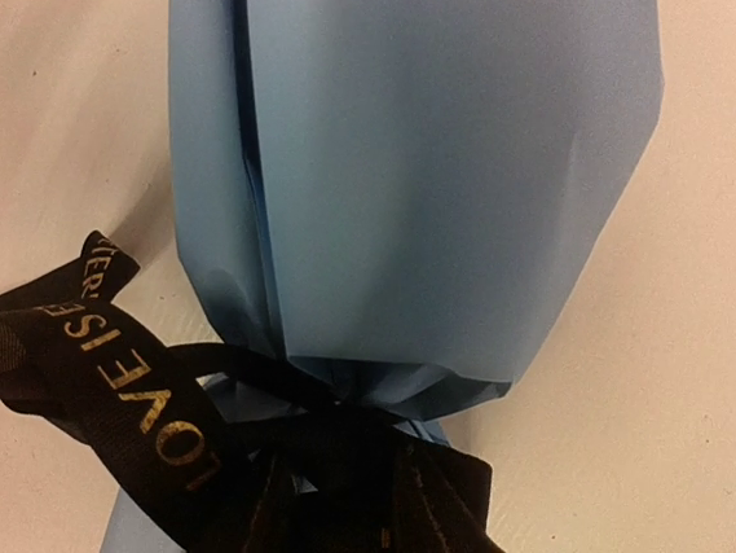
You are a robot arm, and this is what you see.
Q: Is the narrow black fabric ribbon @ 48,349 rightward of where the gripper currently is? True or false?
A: false
